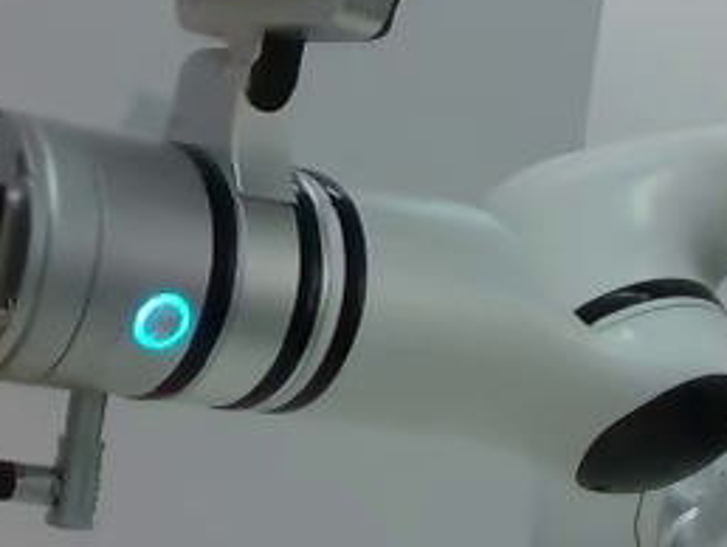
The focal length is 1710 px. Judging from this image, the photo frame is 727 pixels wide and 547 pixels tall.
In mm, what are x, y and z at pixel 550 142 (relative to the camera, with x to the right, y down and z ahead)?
(85, -60, 801)

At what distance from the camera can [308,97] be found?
808 mm

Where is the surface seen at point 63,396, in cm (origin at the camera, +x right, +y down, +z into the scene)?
(-14.4, 5.9, 81.6)

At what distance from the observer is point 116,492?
81.6cm

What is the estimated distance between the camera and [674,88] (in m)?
2.316

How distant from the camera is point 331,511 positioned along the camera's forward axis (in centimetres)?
80.8

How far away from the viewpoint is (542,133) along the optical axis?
801 millimetres

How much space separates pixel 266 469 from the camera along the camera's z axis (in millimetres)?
810

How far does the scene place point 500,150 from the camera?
0.802 m

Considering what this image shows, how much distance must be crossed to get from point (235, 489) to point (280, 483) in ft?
0.072

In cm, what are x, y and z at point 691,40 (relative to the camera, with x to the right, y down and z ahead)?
(42.6, -30.3, 231.3)

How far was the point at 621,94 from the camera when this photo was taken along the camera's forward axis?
7.627 ft

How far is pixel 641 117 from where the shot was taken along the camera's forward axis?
91.38 inches
